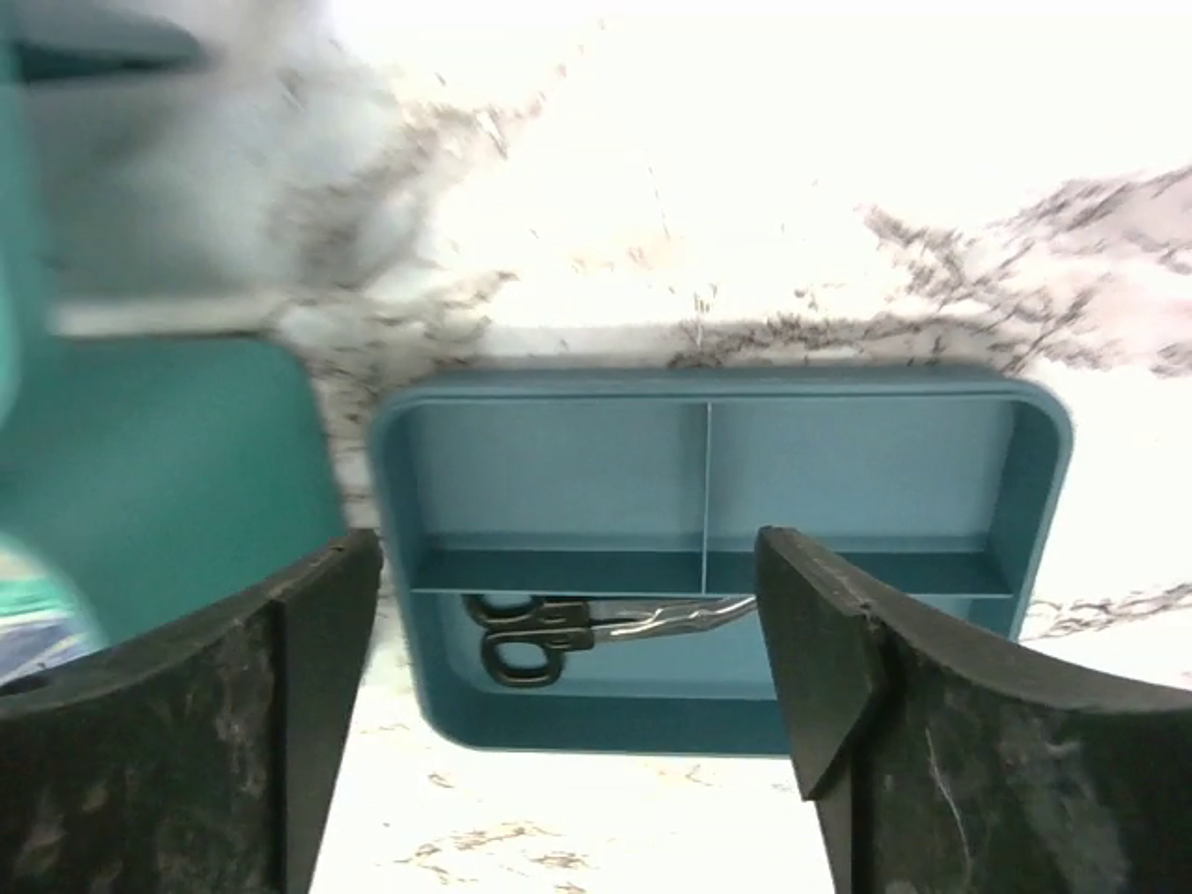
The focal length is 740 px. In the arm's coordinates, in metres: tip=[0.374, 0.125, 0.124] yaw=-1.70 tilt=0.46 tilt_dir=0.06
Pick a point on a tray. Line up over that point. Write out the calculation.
Tray: at (615, 483)
Where the gripper would land: (598, 391)
Error right in the picture ~ 0.005 m
Error up in the picture ~ -0.042 m
Picture right, in the arm's axes = (cos(yaw), sin(yaw)) = (cos(-1.70), sin(-1.70)) = (-0.129, -0.992)
Picture up, in the arm's axes = (-sin(yaw), cos(yaw)) = (0.992, -0.129)
Move = error right * picture right + error up * picture up = 0.005 * (-0.129, -0.992) + (-0.042) * (0.992, -0.129) = (-0.042, 0.000) m
Target = tip + move = (0.374, 0.125) + (-0.042, 0.000) = (0.332, 0.125) m
Length of the move = sqrt((-0.042)**2 + 0.000**2) = 0.042 m
Lined up before the move (within 0.02 m)? 0.042 >= 0.02, so no
